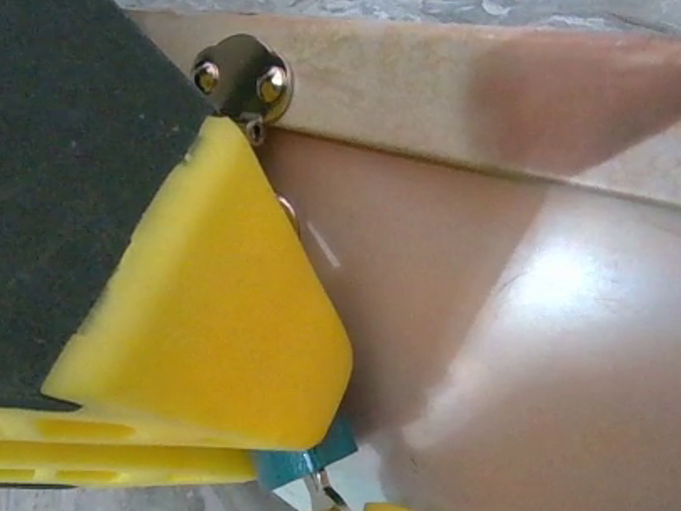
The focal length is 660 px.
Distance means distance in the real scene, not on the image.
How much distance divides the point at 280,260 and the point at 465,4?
46.2 centimetres

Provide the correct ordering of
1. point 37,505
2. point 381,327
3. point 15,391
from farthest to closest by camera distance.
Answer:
point 37,505 > point 381,327 > point 15,391

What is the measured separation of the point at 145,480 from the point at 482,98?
0.07 meters

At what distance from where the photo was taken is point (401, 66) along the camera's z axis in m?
0.09

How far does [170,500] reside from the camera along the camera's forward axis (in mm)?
222

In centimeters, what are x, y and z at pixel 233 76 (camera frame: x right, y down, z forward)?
(-1.6, -2.7, 10.1)

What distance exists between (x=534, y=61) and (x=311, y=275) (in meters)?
0.04

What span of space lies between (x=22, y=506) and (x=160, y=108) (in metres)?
0.22

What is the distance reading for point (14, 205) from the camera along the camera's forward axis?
0.06 meters

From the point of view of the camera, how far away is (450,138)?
0.09 metres

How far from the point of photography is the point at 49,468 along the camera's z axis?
90 millimetres

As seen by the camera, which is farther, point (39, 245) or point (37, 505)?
point (37, 505)

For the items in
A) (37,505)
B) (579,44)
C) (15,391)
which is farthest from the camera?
(37,505)

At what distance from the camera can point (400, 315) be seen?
10.1 cm

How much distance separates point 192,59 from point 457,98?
4.7 cm

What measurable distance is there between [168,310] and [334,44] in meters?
0.05

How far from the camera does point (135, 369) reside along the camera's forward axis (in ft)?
0.20

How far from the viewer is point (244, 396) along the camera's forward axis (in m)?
0.07

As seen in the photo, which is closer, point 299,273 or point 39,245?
point 39,245

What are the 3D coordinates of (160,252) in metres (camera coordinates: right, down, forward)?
(-0.018, 0.000, 0.064)

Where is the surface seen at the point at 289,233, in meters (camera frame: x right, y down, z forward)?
(-0.006, -0.003, 0.079)

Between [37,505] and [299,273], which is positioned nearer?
[299,273]

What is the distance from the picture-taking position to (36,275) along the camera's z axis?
5.8 cm
